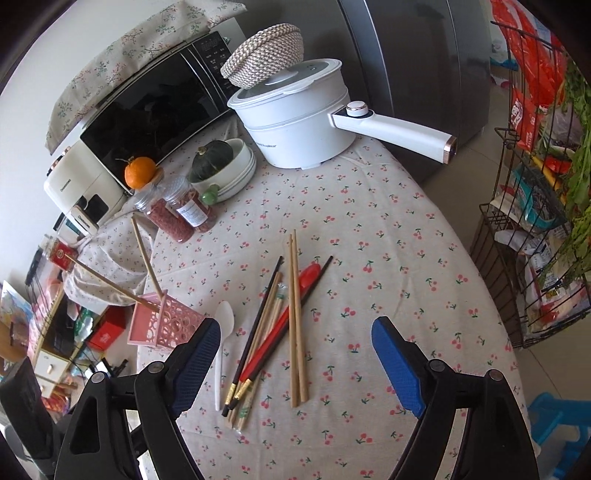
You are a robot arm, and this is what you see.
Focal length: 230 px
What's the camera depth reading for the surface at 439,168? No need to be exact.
674 mm
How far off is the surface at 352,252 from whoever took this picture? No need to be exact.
309 mm
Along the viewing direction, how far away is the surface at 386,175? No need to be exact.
357 mm
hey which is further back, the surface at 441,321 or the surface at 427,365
the surface at 441,321
